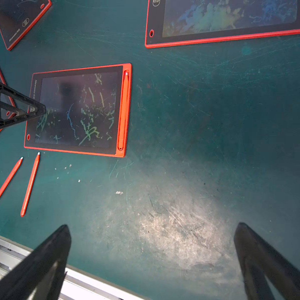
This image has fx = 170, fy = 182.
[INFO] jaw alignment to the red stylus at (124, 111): 0.046 m to the left, 0.006 m up
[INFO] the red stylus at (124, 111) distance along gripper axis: 0.206 m
